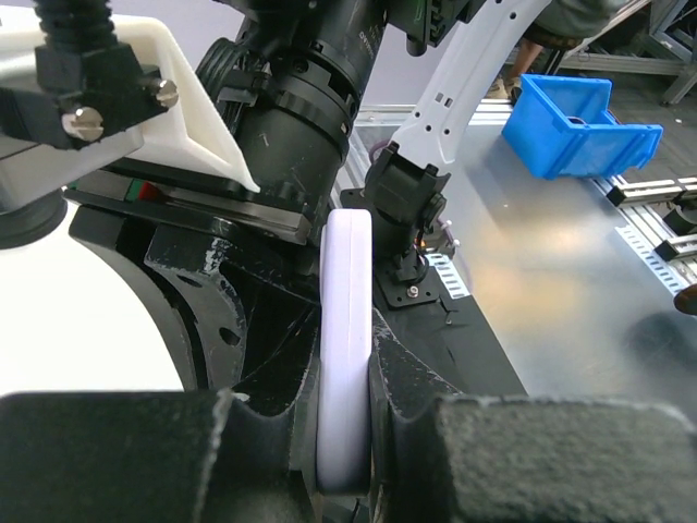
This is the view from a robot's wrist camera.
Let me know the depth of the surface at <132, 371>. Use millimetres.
398 mm.
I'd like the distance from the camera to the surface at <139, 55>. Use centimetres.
8.4 cm.
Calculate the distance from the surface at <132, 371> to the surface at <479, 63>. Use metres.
0.428 m.
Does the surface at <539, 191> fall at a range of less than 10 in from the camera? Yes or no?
No.
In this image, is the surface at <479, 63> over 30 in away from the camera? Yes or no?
No.
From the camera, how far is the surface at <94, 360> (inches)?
15.6 in.
